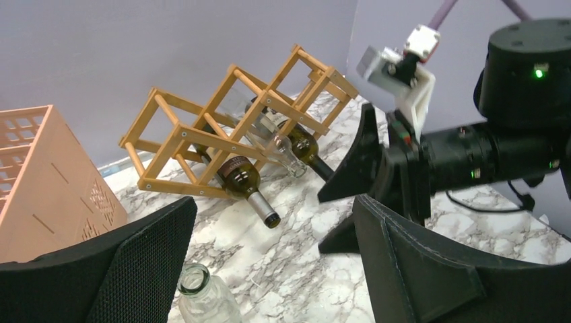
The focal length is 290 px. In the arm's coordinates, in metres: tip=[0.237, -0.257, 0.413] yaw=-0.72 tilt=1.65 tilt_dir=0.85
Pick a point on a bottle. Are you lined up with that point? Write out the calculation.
Bottle: at (207, 301)
Where the gripper would land, going straight down: below the image
Offset right in the image ≈ -0.061 m
Offset up in the image ≈ 0.012 m
Image right, in the arm's axes = (cos(yaw), sin(yaw)) = (cos(-0.72), sin(-0.72)) = (0.752, -0.659)
Image up, in the arm's axes = (-sin(yaw), cos(yaw)) = (0.659, 0.752)
Move = offset right · image right + offset up · image up = -0.061 · (0.752, -0.659) + 0.012 · (0.659, 0.752) = (-0.038, 0.049) m
Goal = tip + move = (0.237, -0.257) + (-0.038, 0.049) = (0.199, -0.208) m
Distance to move = √((-0.038)² + 0.049²) = 0.062 m
Lined up (within 0.02 m)? 0.062 ≥ 0.02, so no
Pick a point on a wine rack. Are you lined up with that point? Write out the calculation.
Wine rack: at (278, 101)
Where the gripper would land, going straight down: below the image
Offset right in the image ≈ 0.002 m
Offset up in the image ≈ 0.345 m
Image right, in the arm's axes = (cos(yaw), sin(yaw)) = (cos(-0.72), sin(-0.72)) = (0.752, -0.659)
Image up, in the arm's axes = (-sin(yaw), cos(yaw)) = (0.659, 0.752)
Move = offset right · image right + offset up · image up = 0.002 · (0.752, -0.659) + 0.345 · (0.659, 0.752) = (0.229, 0.258) m
Goal = tip + move = (0.237, -0.257) + (0.229, 0.258) = (0.466, 0.001) m
Distance to move = √(0.229² + 0.258²) = 0.345 m
Lined up (within 0.02 m)? 0.345 ≥ 0.02, so no
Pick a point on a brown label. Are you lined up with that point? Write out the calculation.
Brown label: at (236, 161)
Where the gripper would land, going straight down: below the image
Offset right in the image ≈ -0.073 m
Offset up in the image ≈ 0.303 m
Image right, in the arm's axes = (cos(yaw), sin(yaw)) = (cos(-0.72), sin(-0.72)) = (0.752, -0.659)
Image up, in the arm's axes = (-sin(yaw), cos(yaw)) = (0.659, 0.752)
Move = offset right · image right + offset up · image up = -0.073 · (0.752, -0.659) + 0.303 · (0.659, 0.752) = (0.145, 0.276) m
Goal = tip + move = (0.237, -0.257) + (0.145, 0.276) = (0.382, 0.019) m
Distance to move = √(0.145² + 0.276²) = 0.312 m
Lined up (within 0.02 m)? 0.312 ≥ 0.02, so no
